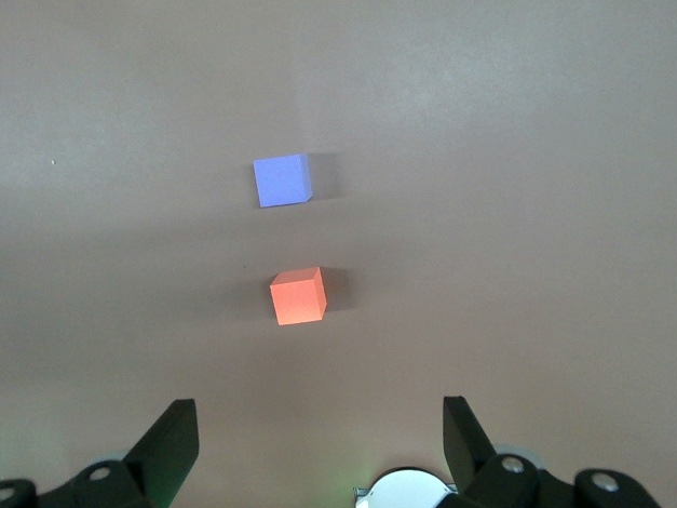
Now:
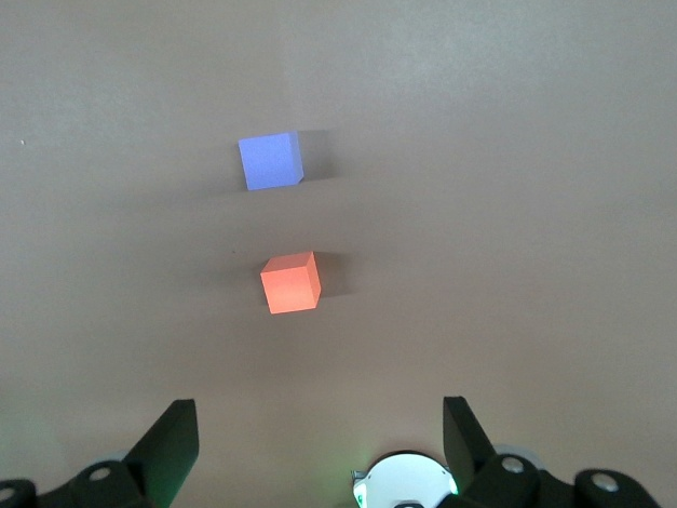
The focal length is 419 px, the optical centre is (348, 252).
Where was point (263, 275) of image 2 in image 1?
[273, 287]
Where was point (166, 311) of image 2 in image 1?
[178, 324]
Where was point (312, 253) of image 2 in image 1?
[319, 268]
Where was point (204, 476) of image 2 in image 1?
[207, 491]
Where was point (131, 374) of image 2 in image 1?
[140, 386]
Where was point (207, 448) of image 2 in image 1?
[212, 462]
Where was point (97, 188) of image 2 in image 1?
[119, 205]
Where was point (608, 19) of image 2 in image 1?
[590, 56]
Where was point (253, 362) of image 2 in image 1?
[259, 375]
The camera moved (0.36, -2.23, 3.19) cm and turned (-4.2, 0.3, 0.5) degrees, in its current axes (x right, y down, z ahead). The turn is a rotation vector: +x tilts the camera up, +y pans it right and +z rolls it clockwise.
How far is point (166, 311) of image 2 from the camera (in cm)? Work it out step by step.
Same point in image 1: (178, 324)
Lens distortion: small
Corrected for the turn = (178, 324) rotated by (4.2, -0.3, -0.5) degrees = (178, 294)
Disparity in y = 294 - 311 = -17 px
Pixels from centre = 294 - 252 = 42 px
Depth = (focal length * move down - pixels from centre * move ahead) / disparity = (419 * (-2.23) - 42 * 3.19) / (-17) = (-934.37 - 133.98) / (-17) = -1068.35 / (-17) = 62.8 cm
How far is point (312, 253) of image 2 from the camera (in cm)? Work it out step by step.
Same point in image 1: (319, 268)
Lens distortion: small
Corrected for the turn = (319, 268) rotated by (4.2, -0.3, -0.5) degrees = (317, 238)
Disparity in y = 238 - 253 = -15 px
Pixels from centre = 238 - 252 = -14 px
Depth = (focal length * move down - pixels from centre * move ahead) / disparity = (419 * (-2.23) - (-14) * 3.19) / (-15) = (-934.37 - (-44.66)) / (-15) = -889.71 / (-15) = 59.3 cm
